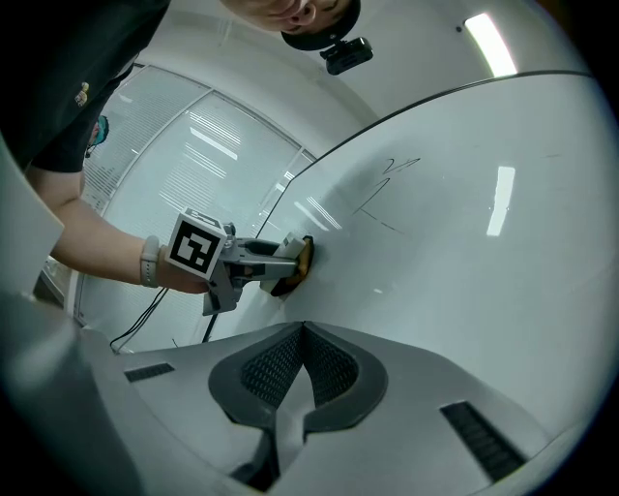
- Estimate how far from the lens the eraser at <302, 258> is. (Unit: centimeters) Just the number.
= 23.3
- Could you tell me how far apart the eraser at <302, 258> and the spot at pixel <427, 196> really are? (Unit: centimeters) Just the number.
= 18.9
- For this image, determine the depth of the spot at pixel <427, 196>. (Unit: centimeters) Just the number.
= 13.1
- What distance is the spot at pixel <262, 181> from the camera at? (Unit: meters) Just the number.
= 0.867
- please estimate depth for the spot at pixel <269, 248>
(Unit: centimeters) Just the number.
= 26.9
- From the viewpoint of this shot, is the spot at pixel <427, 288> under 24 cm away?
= Yes.
